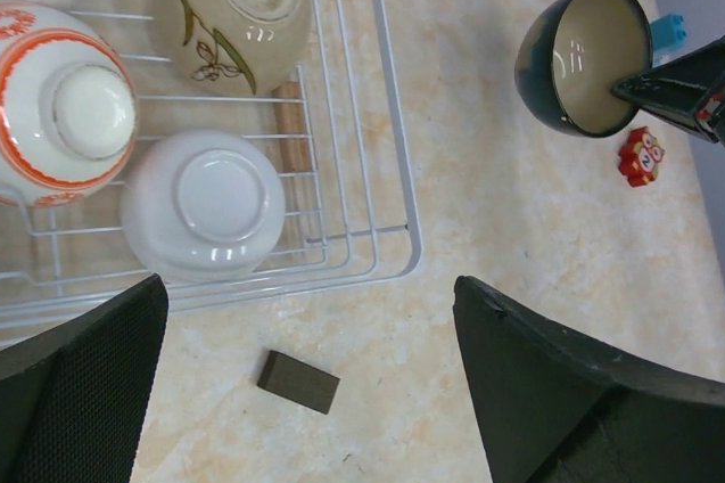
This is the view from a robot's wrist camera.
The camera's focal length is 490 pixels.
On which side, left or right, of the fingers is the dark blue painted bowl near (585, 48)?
I'm going with right.
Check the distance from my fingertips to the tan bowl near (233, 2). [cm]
23.4cm, roughly.
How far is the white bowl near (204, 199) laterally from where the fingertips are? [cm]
About 6.4cm to the left, I think.
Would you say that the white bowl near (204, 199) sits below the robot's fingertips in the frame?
No.
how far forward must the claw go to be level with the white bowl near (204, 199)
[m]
Close to 0.121m.
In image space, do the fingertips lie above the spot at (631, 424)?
Yes.
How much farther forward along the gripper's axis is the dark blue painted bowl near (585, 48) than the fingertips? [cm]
Approx. 30.7cm.
